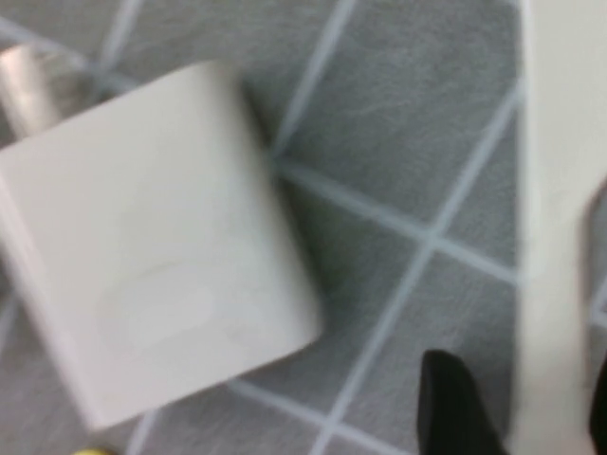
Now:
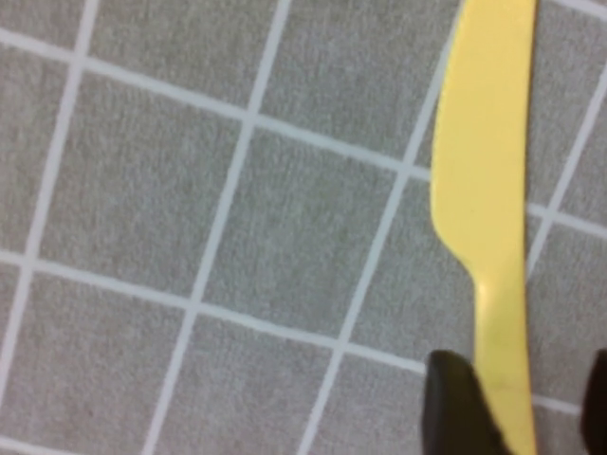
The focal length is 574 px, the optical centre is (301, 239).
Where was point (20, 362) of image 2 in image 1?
out of view
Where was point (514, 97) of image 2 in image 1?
out of view
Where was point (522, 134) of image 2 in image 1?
out of view
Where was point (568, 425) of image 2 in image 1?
out of view
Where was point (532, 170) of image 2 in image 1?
out of view
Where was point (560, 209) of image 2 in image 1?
out of view
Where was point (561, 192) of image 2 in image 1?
out of view
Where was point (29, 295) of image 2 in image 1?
out of view
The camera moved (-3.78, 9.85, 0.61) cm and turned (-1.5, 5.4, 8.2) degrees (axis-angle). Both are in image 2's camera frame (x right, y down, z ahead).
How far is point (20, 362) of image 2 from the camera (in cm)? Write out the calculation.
Same point in image 1: out of view, so can't triangulate
Depth by eye ≈ 13.9 cm
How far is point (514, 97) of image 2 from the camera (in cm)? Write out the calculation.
Same point in image 1: out of view, so can't triangulate
Depth by eye ≈ 13.4 cm
